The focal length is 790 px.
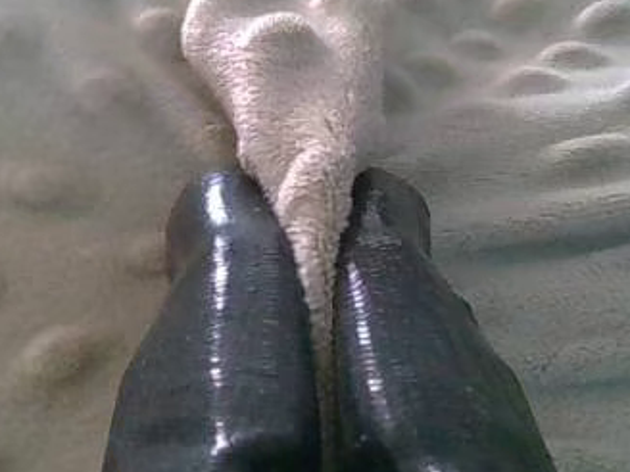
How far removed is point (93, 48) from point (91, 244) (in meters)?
0.03

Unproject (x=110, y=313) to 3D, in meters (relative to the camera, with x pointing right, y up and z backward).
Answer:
(-0.024, -0.009, -0.091)

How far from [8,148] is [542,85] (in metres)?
0.08

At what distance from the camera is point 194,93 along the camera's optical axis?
11.0 cm

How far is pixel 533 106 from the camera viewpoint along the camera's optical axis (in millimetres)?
124

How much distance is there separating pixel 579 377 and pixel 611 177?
1.23 inches

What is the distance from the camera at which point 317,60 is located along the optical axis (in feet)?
0.33

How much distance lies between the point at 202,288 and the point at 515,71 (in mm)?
84

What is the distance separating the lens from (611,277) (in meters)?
0.11

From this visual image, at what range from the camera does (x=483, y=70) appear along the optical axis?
0.14 metres

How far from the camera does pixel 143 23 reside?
0.12 meters

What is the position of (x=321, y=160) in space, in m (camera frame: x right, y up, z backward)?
(0.001, 0.008, -0.084)

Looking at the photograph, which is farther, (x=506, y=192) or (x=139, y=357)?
(x=506, y=192)

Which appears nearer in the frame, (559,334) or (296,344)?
(296,344)

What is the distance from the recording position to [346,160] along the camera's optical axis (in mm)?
85

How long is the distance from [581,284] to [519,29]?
0.200 ft

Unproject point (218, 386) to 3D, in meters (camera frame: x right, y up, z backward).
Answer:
(-0.008, -0.012, -0.062)

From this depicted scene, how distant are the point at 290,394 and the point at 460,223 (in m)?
0.05

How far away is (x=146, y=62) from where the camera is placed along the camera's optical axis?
11.2 cm

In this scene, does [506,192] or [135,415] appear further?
[506,192]

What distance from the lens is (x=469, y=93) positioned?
12.9 centimetres
